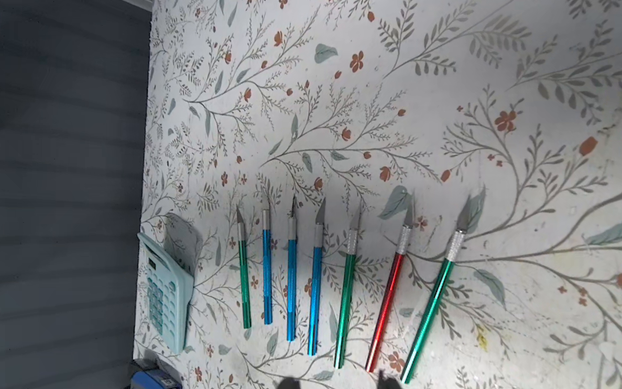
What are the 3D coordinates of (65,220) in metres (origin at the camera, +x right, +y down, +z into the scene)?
(-0.415, 0.042, 0.641)

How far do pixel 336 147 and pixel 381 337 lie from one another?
6.20 inches

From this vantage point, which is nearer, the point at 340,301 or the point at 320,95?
the point at 340,301

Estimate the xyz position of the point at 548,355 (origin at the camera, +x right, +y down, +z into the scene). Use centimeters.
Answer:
(13.8, 8.7, 19.2)

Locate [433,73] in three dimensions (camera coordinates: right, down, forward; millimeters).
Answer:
(91, -84, 256)

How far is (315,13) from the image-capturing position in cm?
35.6

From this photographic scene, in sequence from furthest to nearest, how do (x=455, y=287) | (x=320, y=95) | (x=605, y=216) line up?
(x=320, y=95), (x=455, y=287), (x=605, y=216)

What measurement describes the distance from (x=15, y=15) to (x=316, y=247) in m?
0.624

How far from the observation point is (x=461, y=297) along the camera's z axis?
0.232 m

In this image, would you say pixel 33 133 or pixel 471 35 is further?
pixel 33 133

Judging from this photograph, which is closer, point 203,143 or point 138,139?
point 203,143

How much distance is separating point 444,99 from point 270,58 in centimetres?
22.8

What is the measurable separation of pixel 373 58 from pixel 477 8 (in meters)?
0.089

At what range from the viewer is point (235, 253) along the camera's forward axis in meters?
0.438

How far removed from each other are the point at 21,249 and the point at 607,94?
768mm

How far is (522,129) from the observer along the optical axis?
0.685ft

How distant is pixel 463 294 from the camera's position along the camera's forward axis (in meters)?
0.231

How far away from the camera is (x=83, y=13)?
2.154 feet

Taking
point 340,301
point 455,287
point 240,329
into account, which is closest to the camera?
point 455,287

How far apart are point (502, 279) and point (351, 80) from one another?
0.197 meters

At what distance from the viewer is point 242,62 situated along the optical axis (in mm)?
449

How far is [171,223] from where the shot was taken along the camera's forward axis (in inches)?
22.61

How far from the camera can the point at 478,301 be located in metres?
0.223
